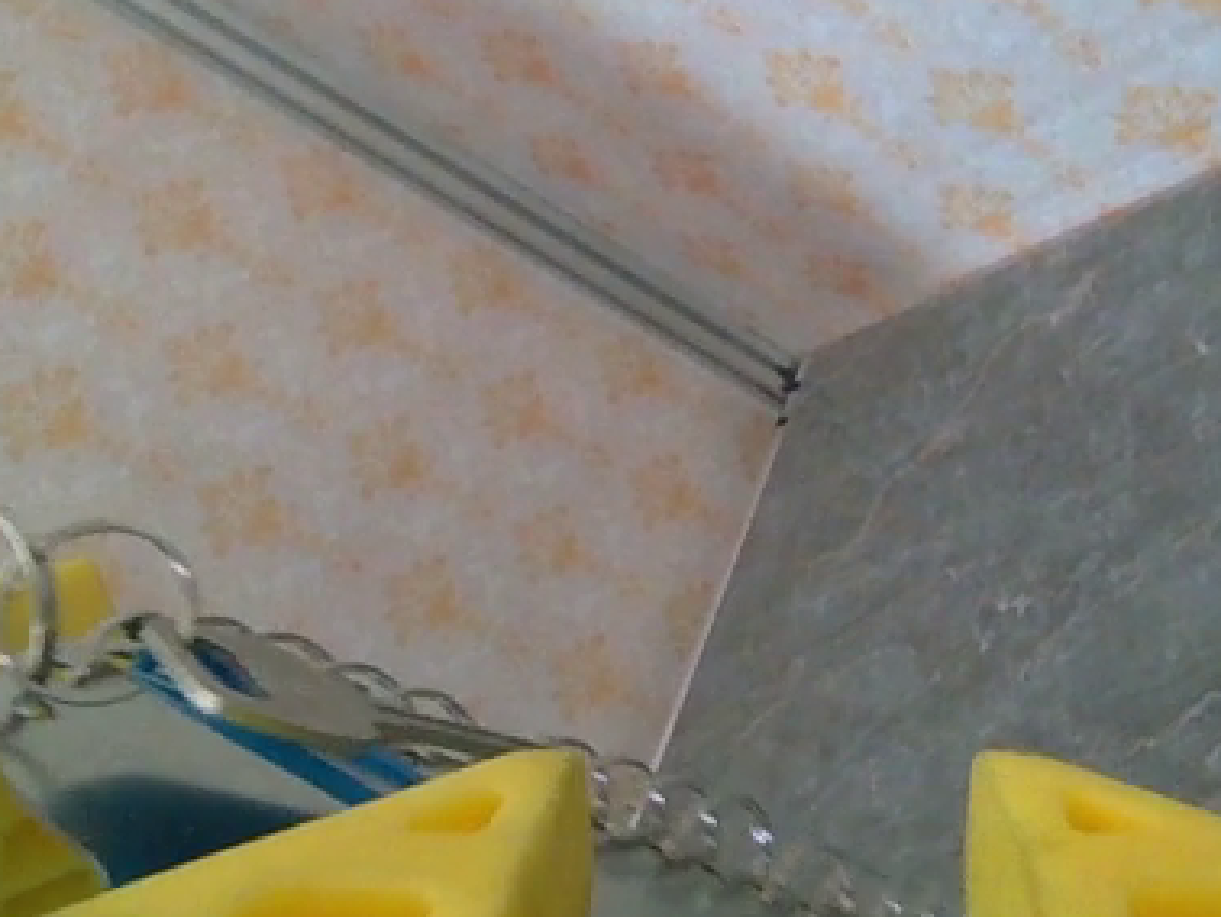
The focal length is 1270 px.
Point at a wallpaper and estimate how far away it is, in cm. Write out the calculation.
Pixel: (201, 330)
Opposite edges: (42, 524), (285, 119)
Apparent span = sqrt((285 - 42)^2 + (524 - 119)^2) = 472 px
Physical span: about 29.1 cm
Depth = focal length * physical span / apparent span = 1270 * 29.1 / 472 = 78.3 cm
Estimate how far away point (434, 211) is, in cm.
87.0
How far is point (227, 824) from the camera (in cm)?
12.7
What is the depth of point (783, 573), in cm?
76.0
